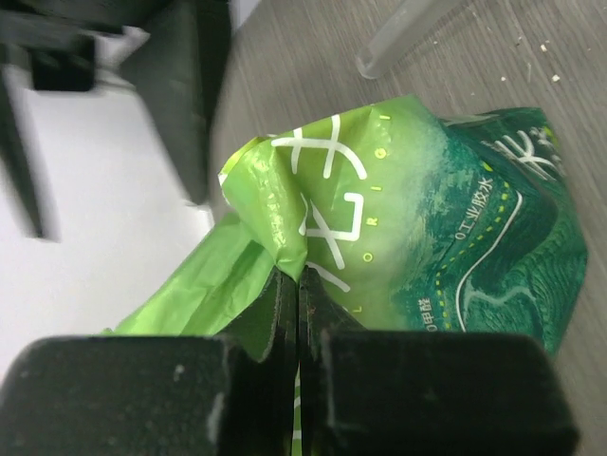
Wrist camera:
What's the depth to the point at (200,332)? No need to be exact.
About 16 centimetres
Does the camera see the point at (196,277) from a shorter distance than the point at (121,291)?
Yes
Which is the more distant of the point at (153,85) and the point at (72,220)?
The point at (72,220)
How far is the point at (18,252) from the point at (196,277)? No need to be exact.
About 37 centimetres
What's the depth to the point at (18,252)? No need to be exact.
About 41 centimetres
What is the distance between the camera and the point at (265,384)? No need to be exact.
About 5 centimetres
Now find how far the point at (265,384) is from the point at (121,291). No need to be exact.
About 47 centimetres
